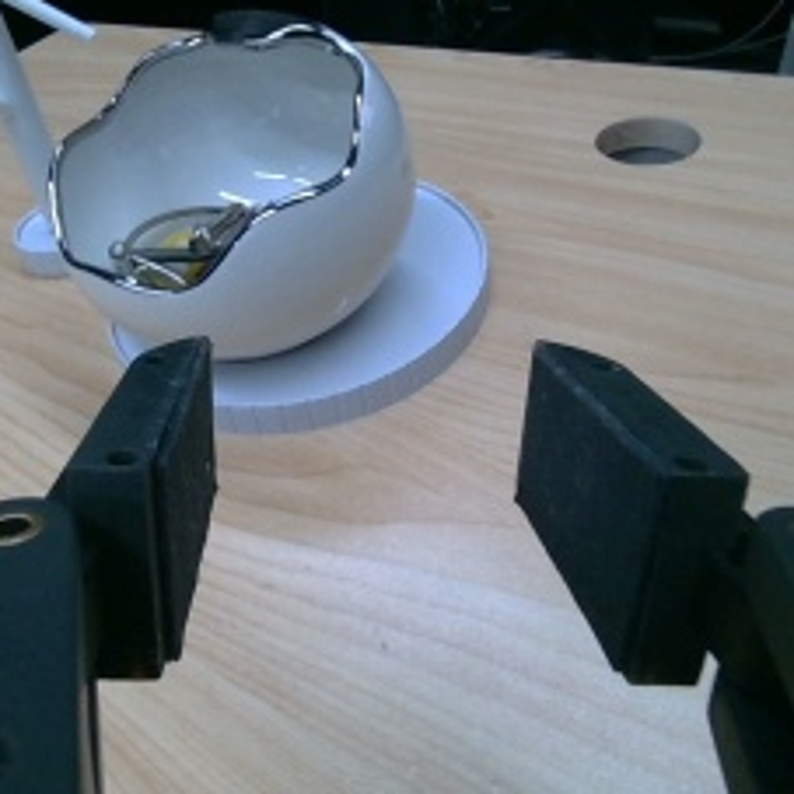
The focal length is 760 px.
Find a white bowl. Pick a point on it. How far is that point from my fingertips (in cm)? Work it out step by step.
Where the fingertips would meet: pixel (366, 418), depth ≈ 11.2 cm
White bowl: pixel (232, 183), depth ≈ 34.1 cm
Forward = object depth − fingertip depth = 34.1 − 11.2 = 22.9 cm
Right of the fingertips ≈ -4.2 cm
Down from the fingertips ≈ -9.2 cm
Straight-line distance = √(forward² + right² + down²) = √(22.9² + (-4.2)² + (-9.2)²) = 25.0 cm
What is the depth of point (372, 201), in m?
0.24
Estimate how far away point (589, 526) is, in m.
0.09
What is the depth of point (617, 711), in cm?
19.6
